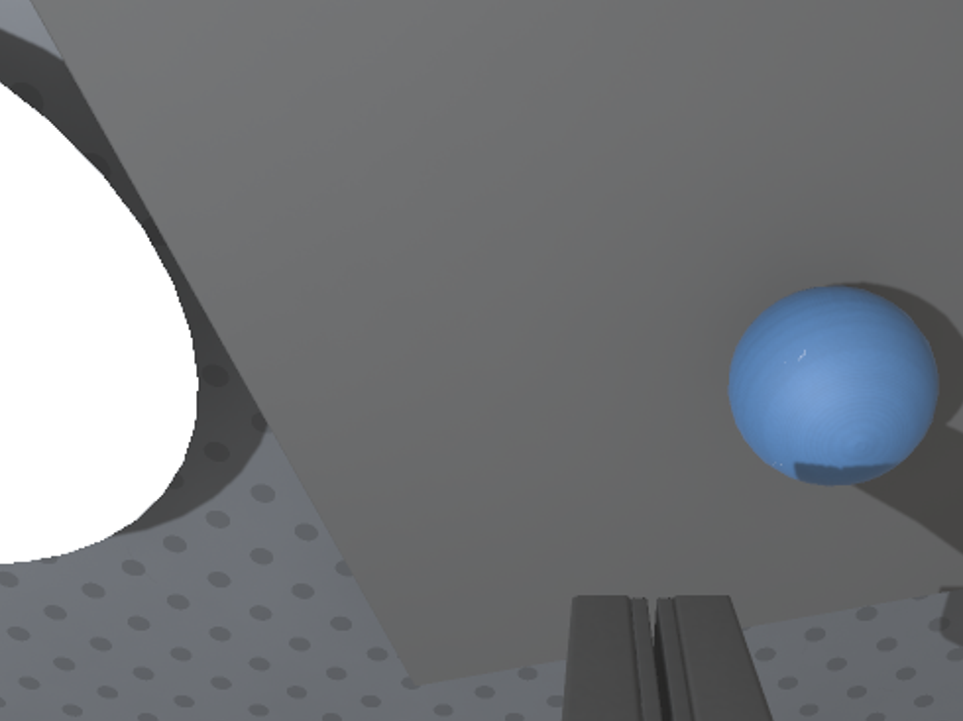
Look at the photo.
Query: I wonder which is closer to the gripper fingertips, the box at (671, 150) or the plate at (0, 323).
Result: The box
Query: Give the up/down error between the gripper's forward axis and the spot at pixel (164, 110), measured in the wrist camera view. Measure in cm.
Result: Up: 4.2 centimeters
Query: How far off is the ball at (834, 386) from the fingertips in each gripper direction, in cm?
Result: Right: 3.8 centimeters, up: 0.1 centimeters, forward: 5.9 centimeters
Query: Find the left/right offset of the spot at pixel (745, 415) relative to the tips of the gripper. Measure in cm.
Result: Right: 2.6 centimeters
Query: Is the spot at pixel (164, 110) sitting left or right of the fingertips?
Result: Left
